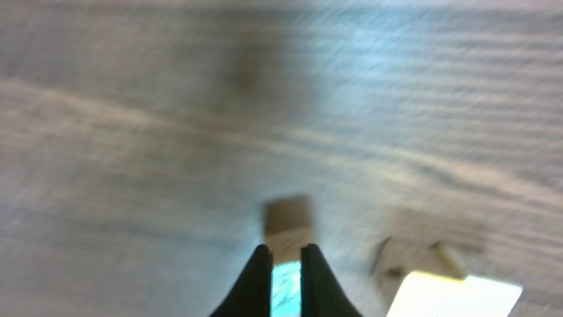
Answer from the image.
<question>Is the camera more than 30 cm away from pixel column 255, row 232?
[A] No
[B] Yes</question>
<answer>A</answer>
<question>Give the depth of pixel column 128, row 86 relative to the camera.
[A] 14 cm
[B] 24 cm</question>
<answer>A</answer>
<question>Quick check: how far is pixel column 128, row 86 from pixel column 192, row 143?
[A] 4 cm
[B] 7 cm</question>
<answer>A</answer>
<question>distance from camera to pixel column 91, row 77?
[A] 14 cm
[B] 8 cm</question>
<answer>A</answer>
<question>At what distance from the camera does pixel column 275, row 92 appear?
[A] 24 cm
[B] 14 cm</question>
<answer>B</answer>
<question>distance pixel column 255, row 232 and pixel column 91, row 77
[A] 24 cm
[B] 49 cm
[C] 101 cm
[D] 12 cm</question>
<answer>D</answer>
